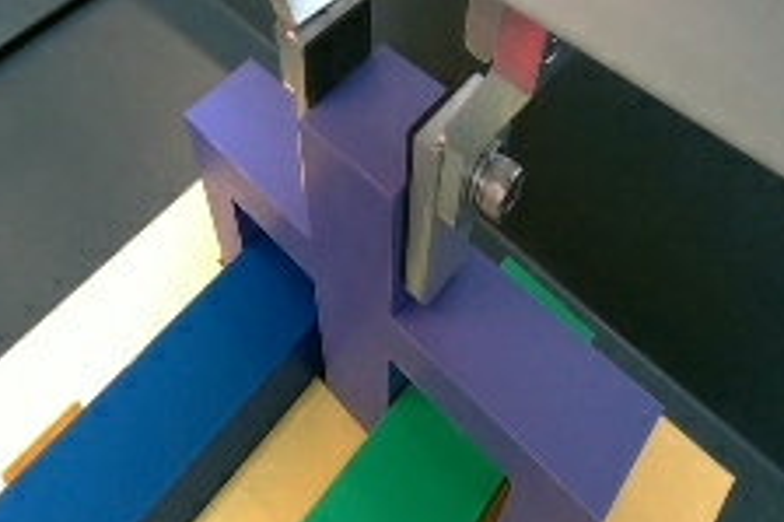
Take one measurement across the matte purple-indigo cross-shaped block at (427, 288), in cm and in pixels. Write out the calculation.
Actual size ≈ 15.7 cm
Edges: (245, 64), (607, 510)
Apparent size = √((607 − 245)² + (510 − 64)²) = 574 px
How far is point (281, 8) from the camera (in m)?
0.127
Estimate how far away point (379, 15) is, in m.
0.302
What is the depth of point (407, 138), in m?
0.116
